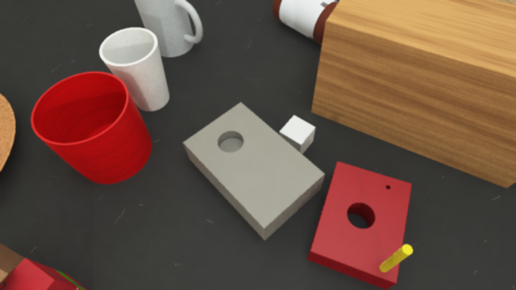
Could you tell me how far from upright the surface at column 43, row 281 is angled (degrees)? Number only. 90
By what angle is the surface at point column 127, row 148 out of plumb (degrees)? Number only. 2
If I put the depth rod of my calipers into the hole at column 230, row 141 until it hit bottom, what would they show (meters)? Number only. 0.015
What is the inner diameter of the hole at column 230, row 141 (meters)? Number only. 0.030
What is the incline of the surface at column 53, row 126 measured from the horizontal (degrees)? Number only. 89
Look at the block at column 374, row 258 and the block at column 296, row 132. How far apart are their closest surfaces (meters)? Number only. 0.044
